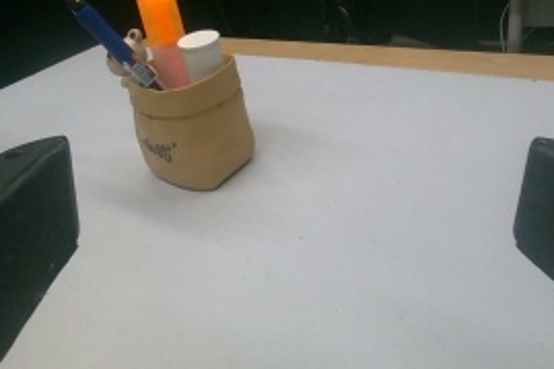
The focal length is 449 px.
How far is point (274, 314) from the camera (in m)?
0.20
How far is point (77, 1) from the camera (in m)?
0.27
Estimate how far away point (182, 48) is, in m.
0.27
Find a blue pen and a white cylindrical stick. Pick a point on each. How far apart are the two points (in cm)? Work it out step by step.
Blue pen: pixel (108, 38), depth ≈ 27.1 cm
White cylindrical stick: pixel (196, 54), depth ≈ 27.3 cm
Gap across the image ≈ 5.4 cm
Depth gap = 27.3 - 27.1 = 0.2 cm
Distance = sqrt(gap across the image^2 + depth gap^2) = sqrt(5.4^2 + 0.2^2) = 5.4 cm
